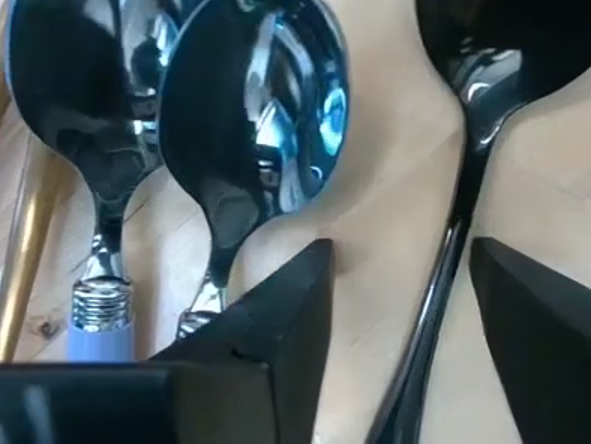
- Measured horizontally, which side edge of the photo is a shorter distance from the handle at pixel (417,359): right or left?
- Right.
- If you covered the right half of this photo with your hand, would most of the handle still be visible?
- No.
